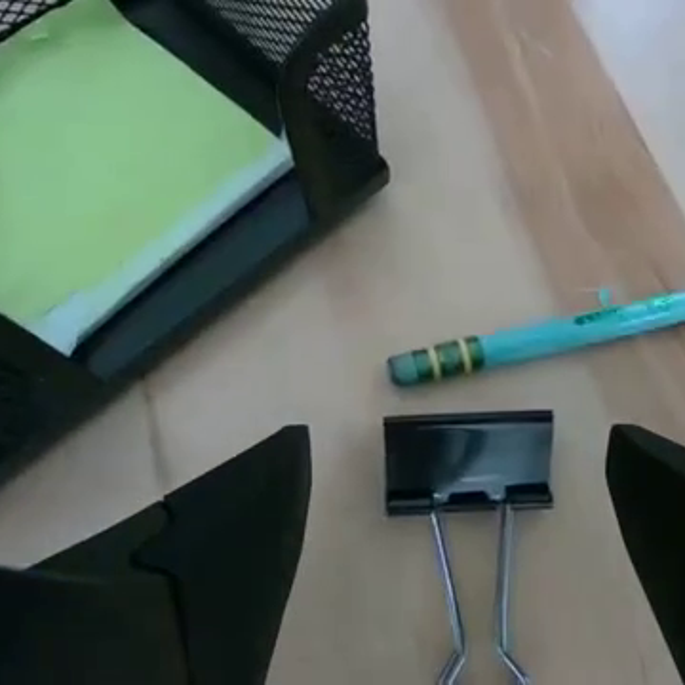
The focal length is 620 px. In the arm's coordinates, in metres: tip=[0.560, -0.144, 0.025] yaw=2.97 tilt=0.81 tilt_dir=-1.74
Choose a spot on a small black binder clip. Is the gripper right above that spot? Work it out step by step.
Small black binder clip: at (465, 463)
Where the gripper would land: (459, 478)
Offset right in the image ≈ 0.001 m
Offset up in the image ≈ 0.003 m
Image right, in the arm's axes = (cos(yaw), sin(yaw)) = (cos(2.97), sin(2.97)) = (-0.985, 0.171)
Image up, in the arm's axes = (-sin(yaw), cos(yaw)) = (-0.171, -0.985)
Move = offset right × image right + offset up × image up = 0.001 × (-0.985, 0.171) + 0.003 × (-0.171, -0.985) = (-0.001, -0.003) m
New position = tip + move = (0.560, -0.144) + (-0.001, -0.003) = (0.559, -0.147) m
Length of the move = √((-0.001)² + (-0.003)²) = 0.003 m
Lined up (within 0.02 m)? 0.003 < 0.02, so yes
